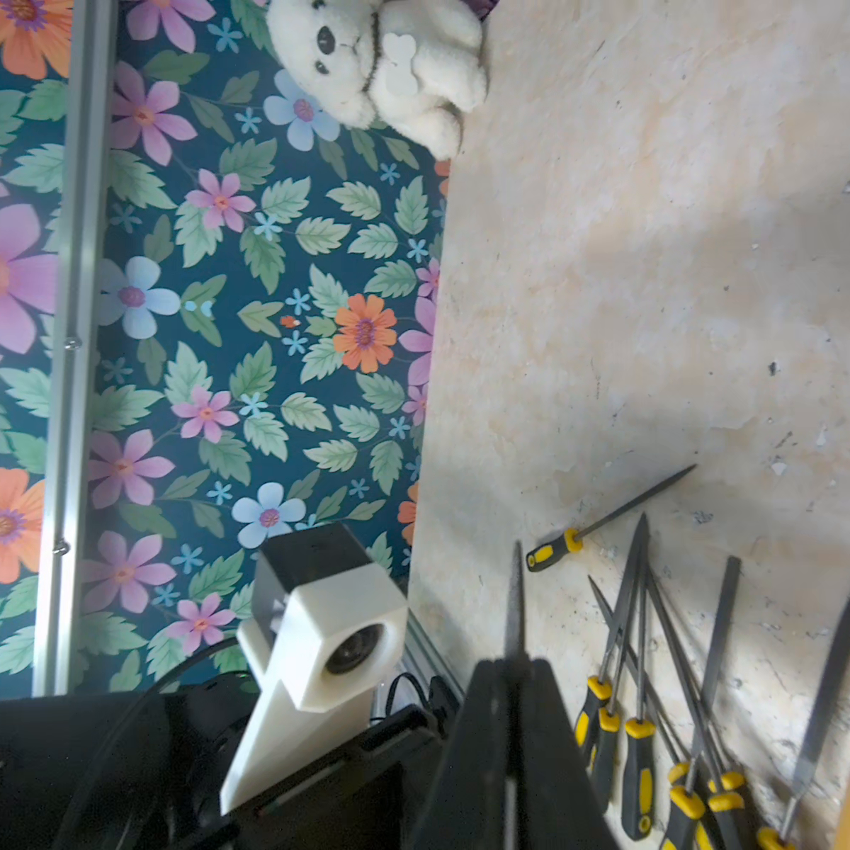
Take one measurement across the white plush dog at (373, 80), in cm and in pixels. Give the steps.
Real size: about 20.4 cm
Opposite edges: (295, 80), (486, 80)
Size in pixels = 486 - 295 = 191 px
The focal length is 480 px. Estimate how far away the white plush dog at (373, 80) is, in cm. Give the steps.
Distance from the camera = focal length * real size / size in pixels = 480 * 20.4 / 191 = 51.3 cm
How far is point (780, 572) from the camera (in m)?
0.231
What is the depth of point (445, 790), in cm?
6.7
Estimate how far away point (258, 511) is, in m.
0.639
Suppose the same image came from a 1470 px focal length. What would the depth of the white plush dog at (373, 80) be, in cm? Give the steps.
Distance from the camera = focal length * real size / size in pixels = 1470 * 20.4 / 191 = 157.0 cm
